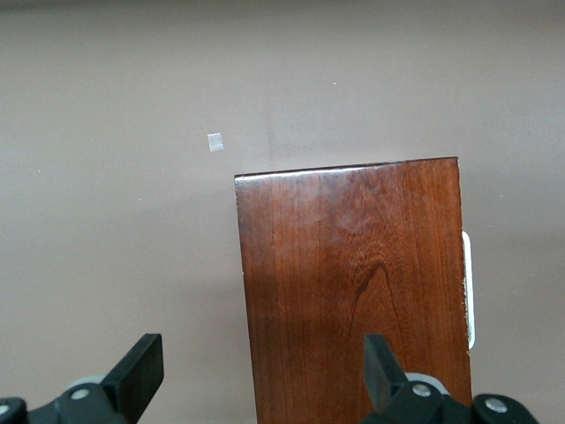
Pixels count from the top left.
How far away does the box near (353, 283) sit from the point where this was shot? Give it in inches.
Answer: 15
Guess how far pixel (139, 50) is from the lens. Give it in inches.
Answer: 23
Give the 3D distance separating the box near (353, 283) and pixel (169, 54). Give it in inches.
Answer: 19
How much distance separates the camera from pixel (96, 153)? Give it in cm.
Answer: 59
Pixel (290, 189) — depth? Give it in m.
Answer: 0.39
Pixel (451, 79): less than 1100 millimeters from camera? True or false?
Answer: True
